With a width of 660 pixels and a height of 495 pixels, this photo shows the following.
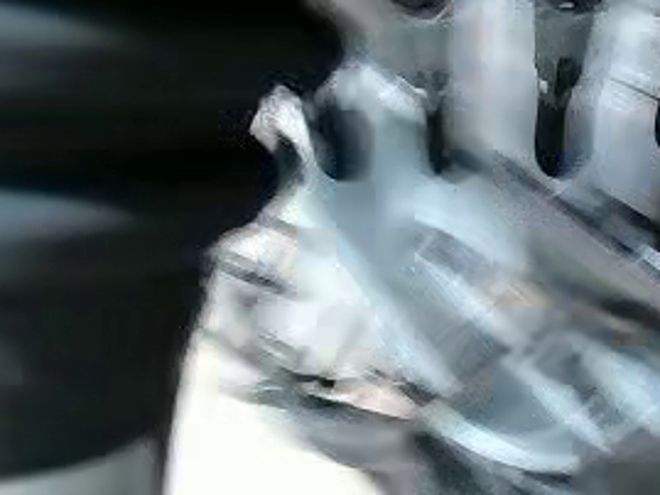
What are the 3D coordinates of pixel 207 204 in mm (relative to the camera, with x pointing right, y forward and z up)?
(-10, 68, 3)

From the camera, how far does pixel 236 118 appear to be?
66mm

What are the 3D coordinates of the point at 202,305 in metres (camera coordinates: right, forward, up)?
(-0.011, 0.072, -0.005)

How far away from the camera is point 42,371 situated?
2.40 inches

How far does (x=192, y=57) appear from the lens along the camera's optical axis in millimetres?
58

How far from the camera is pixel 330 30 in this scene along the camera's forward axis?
7.5 cm

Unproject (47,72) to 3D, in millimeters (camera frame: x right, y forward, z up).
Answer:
(-17, 53, 10)

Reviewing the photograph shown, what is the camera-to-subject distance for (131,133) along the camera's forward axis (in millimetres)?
59

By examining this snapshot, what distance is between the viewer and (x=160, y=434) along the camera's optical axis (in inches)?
2.92

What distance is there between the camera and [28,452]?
0.07 metres

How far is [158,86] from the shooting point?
5.7 centimetres

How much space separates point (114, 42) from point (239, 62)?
1.2 centimetres

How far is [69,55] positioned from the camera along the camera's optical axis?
5.2 centimetres
